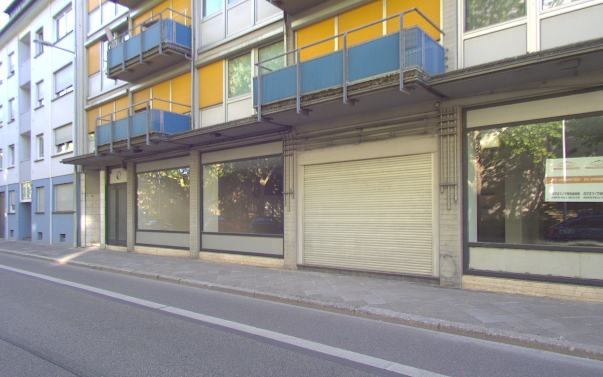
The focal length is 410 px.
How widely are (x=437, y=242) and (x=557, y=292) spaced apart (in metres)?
2.09

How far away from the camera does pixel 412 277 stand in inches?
337

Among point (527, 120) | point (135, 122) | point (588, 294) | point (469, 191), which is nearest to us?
point (588, 294)

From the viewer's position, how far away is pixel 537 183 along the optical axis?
14102 millimetres

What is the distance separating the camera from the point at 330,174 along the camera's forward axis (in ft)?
32.6

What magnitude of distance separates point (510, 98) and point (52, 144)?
20702 millimetres

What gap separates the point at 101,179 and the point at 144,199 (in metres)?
2.64

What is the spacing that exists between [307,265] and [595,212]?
1476 centimetres

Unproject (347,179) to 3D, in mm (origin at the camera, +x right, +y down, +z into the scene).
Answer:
(1053, -204, 9604)

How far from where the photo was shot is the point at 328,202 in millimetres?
9938

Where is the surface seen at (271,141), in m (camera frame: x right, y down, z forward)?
(-0.82, -1.22, 11.09)

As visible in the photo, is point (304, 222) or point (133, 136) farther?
point (133, 136)

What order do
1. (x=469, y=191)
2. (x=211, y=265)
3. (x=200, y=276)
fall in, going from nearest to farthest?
1. (x=469, y=191)
2. (x=200, y=276)
3. (x=211, y=265)

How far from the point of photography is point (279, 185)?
22110 mm

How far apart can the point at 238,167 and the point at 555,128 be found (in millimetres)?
8629

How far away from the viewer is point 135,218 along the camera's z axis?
1525cm

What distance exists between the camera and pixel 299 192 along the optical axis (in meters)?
10.5

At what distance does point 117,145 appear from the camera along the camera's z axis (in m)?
13.4

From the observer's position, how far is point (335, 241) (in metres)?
9.76

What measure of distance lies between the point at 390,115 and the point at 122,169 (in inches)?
438

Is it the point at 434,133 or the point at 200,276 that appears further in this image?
the point at 200,276

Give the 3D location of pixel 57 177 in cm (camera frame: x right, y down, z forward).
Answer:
(-1207, -53, 1986)

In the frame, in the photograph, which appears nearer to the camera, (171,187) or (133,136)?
(133,136)
